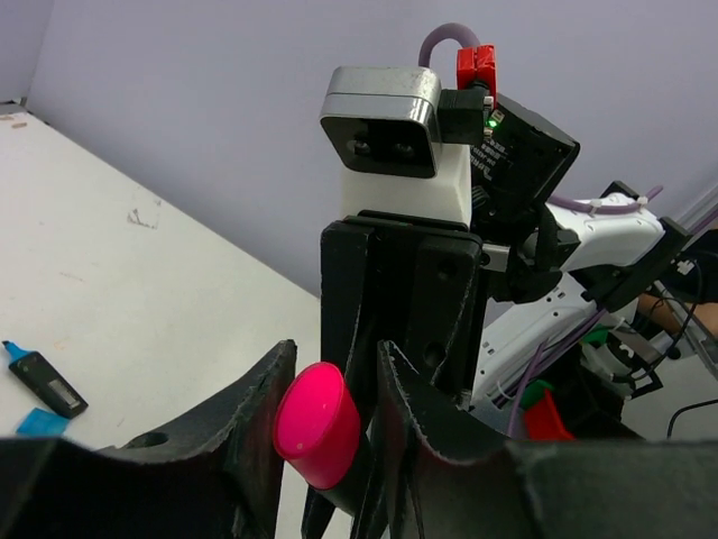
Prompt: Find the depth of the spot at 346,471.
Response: 0.135 m.

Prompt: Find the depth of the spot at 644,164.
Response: 0.699 m.

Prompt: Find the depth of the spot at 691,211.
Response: 0.710 m.

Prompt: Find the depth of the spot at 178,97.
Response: 0.734 m.

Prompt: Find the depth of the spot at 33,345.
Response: 0.435 m.

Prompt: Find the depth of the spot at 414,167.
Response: 0.175 m.

